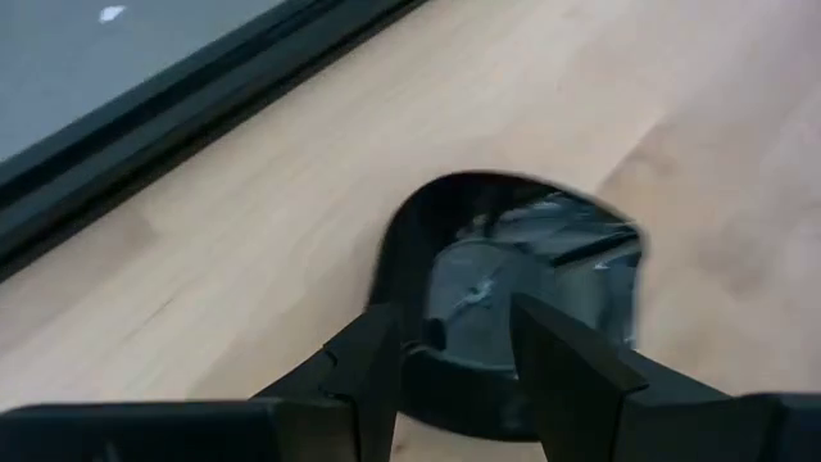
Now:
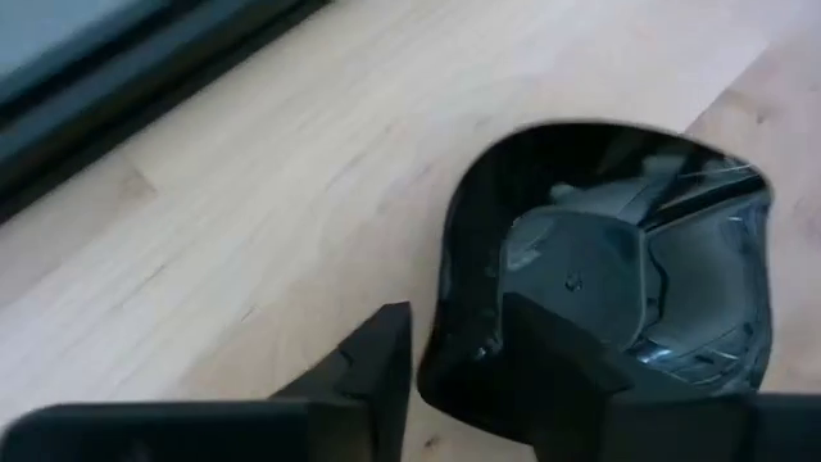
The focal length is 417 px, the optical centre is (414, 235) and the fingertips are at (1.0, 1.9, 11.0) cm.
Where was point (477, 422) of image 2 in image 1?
[441, 424]
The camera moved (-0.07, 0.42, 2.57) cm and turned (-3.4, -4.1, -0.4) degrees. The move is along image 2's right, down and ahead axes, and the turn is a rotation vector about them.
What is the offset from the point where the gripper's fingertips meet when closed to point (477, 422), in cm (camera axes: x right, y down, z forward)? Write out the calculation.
Same point in image 1: (441, 424)
Lens distortion: small
Without the rotation = (441, 424) rotated by (3.4, 4.1, 0.4) degrees = (469, 396)
Shift in y = 396 − 422 = -26 px
Pixels from centre = 396 − 235 = 161 px
Depth = (focal length × move down − pixels from centre × move ahead) / shift = (417 × 0.42 − 161 × 2.57) / (-26) = (175.14 − 413.77) / (-26) = -238.63 / (-26) = 9.2 cm
Right of the camera = (x − centre x) × depth / focal length = (477 − 414) × 9.2 / 417 = 1.4 cm
Down from the camera = (y − centre y) × depth / focal length = (422 − 235) × 9.2 / 417 = 4.1 cm
From the fingertips = (right, down, depth) − fingertips = (1.4, 4.1, 9.2) − (1.0, 1.9, 11.0) = (0.4, 2.2, -1.8) cm
If I closed now, would that point be between the fingertips? maybe
